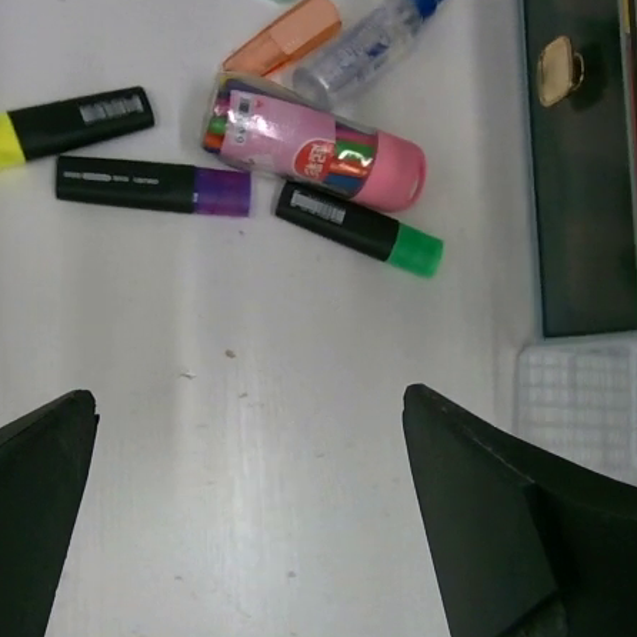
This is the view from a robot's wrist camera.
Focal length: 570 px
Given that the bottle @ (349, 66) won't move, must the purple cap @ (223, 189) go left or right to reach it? right
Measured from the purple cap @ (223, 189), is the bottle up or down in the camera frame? up
